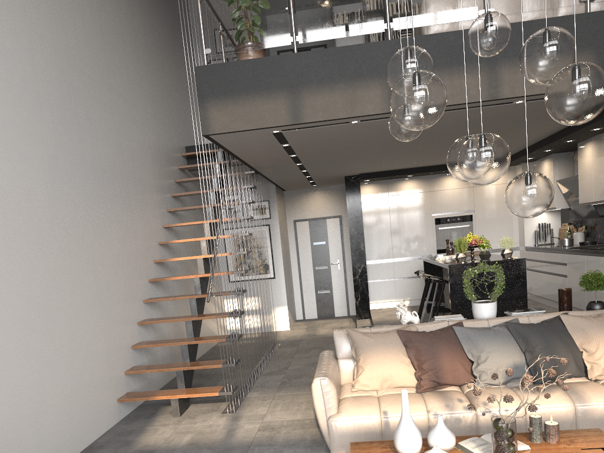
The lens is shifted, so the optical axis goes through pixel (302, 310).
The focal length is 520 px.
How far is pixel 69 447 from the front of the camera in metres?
4.28

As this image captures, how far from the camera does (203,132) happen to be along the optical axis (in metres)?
4.72

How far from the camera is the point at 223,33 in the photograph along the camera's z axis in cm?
466

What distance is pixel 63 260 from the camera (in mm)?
4415

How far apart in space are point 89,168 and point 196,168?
3.25 m

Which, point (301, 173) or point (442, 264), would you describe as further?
point (301, 173)

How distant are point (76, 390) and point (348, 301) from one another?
22.6 feet

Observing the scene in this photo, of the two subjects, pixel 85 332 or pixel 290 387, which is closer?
pixel 85 332

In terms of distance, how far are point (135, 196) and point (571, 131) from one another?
5.16 meters

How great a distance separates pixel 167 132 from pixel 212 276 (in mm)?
3270

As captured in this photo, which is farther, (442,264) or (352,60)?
(442,264)

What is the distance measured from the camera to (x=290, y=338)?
8.72 m

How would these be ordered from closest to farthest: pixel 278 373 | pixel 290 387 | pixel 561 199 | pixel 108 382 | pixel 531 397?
pixel 531 397 → pixel 108 382 → pixel 290 387 → pixel 278 373 → pixel 561 199

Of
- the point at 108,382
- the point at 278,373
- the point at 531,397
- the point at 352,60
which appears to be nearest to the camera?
the point at 531,397

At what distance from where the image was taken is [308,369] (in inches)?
257

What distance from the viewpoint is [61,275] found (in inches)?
172

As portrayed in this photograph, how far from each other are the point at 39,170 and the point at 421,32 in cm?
350

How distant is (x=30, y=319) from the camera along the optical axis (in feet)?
12.8

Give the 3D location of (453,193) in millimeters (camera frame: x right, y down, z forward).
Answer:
(2673, -2074, 9120)

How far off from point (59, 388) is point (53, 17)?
327 cm

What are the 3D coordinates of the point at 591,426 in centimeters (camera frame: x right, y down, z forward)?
(194, 78, 347)

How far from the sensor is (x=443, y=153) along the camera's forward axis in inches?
288

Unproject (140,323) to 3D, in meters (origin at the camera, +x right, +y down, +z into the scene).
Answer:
(-1.81, 0.15, 5.78)
